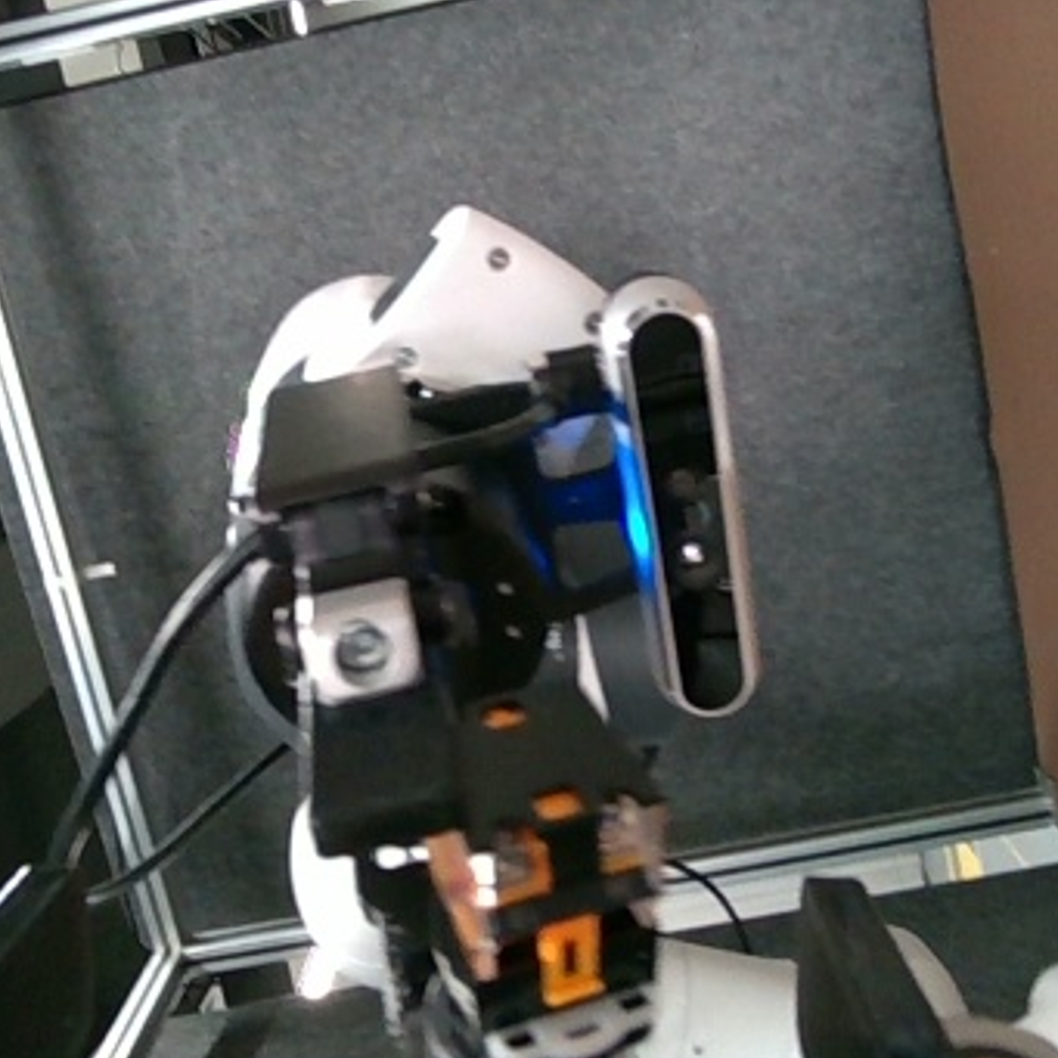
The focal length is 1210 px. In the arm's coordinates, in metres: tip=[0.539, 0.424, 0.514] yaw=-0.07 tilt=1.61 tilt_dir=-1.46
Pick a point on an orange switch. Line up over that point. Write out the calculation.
Orange switch: at (572, 963)
Spot straight below the gripper: (486, 896)
Error right in the picture ≈ 0.021 m
Error up in the picture ≈ -0.009 m
Picture right, in the arm's axes = (cos(yaw), sin(yaw)) = (cos(-0.07), sin(-0.07)) = (0.998, -0.070)
Picture up, in the arm's axes = (-sin(yaw), cos(yaw)) = (0.070, 0.998)
Move = error right × picture right + error up × picture up = 0.021 × (0.998, -0.070) + (-0.009) × (0.070, 0.998) = (0.020, -0.010) m
Goal = tip + move = (0.539, 0.424) + (0.020, -0.010) = (0.559, 0.414) m
Length of the move = √(0.020² + (-0.010)²) = 0.022 m
Lined up to begin with (within 0.02 m)? 0.022 ≥ 0.02, so no
